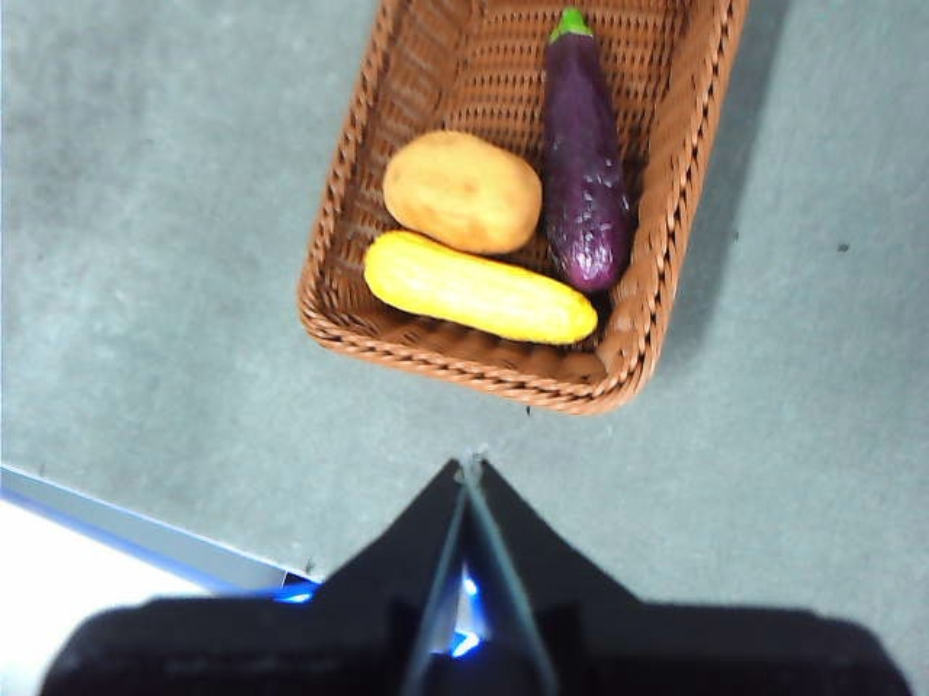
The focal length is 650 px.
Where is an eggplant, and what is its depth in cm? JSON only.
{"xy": [585, 160], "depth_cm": 33.3}
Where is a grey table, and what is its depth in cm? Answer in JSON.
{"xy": [160, 218], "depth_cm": 46.4}
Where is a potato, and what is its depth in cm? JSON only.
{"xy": [462, 190], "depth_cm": 32.9}
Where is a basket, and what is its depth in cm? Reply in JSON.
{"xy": [436, 340], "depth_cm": 35.0}
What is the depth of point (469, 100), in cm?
40.4
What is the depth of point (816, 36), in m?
0.36
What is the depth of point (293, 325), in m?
0.42
